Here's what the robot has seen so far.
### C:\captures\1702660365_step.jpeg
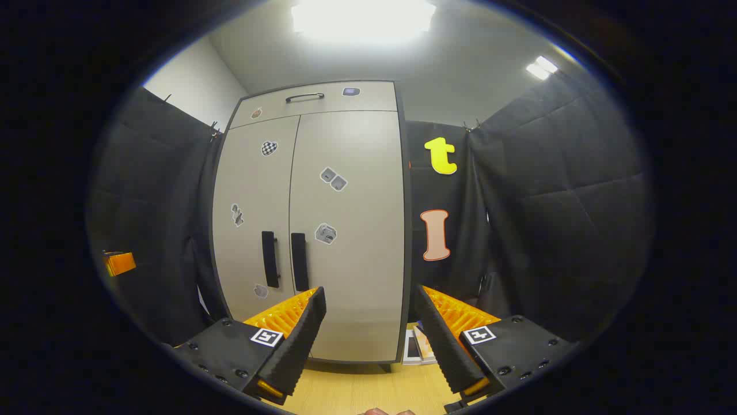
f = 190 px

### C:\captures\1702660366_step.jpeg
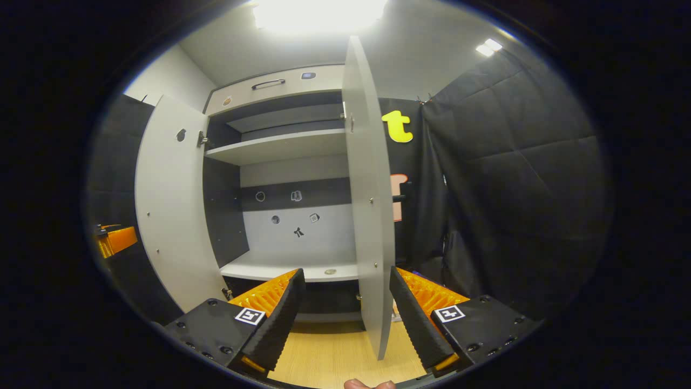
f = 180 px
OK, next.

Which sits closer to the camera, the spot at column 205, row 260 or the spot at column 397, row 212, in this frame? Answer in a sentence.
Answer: The spot at column 205, row 260 and the spot at column 397, row 212 differ in depth, and the closer of them is the spot at column 205, row 260.
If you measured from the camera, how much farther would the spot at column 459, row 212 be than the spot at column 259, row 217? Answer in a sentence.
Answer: The depth of the spot at column 459, row 212 minus the depth of the spot at column 259, row 217 comes out to 242 mm.
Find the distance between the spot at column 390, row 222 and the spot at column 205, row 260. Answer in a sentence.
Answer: The real-world distance between the spot at column 390, row 222 and the spot at column 205, row 260 is approximately 539 mm.
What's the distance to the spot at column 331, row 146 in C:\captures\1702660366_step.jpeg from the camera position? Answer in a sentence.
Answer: The distance between the lens and the spot at column 331, row 146 in C:\captures\1702660366_step.jpeg is 512 mm.
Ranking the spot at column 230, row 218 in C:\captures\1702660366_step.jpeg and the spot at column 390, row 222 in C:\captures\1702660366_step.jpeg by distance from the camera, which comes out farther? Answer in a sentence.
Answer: Of the spot at column 230, row 218 in C:\captures\1702660366_step.jpeg and the spot at column 390, row 222 in C:\captures\1702660366_step.jpeg, the camera is farther from the spot at column 230, row 218 in C:\captures\1702660366_step.jpeg.
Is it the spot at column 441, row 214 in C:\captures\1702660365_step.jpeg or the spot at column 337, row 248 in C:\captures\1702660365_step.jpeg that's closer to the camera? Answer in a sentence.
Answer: Between the spot at column 441, row 214 in C:\captures\1702660365_step.jpeg and the spot at column 337, row 248 in C:\captures\1702660365_step.jpeg, the one more in the foreground is the spot at column 337, row 248 in C:\captures\1702660365_step.jpeg.
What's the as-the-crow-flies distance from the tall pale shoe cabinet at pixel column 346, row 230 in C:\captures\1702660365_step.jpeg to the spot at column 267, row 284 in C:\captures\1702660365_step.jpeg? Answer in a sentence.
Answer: From the tall pale shoe cabinet at pixel column 346, row 230 in C:\captures\1702660365_step.jpeg to the spot at column 267, row 284 in C:\captures\1702660365_step.jpeg it is 247 mm.
